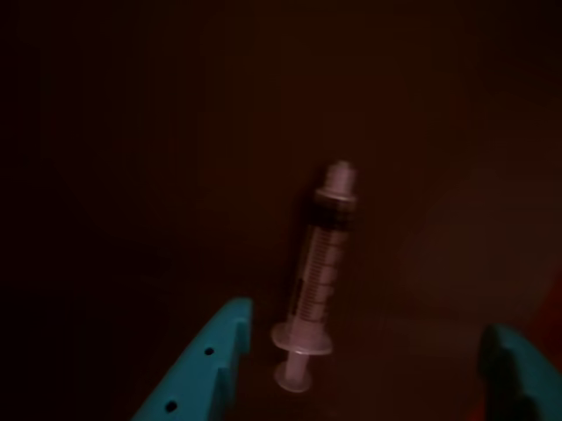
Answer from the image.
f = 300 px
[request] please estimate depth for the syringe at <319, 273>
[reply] About 5.4 in.
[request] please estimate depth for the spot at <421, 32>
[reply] About 4.2 in.
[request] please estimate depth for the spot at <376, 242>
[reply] About 5.5 in.
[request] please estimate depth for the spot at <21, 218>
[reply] About 5.7 in.
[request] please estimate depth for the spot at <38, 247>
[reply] About 6.0 in.
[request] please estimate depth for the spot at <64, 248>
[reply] About 6.0 in.
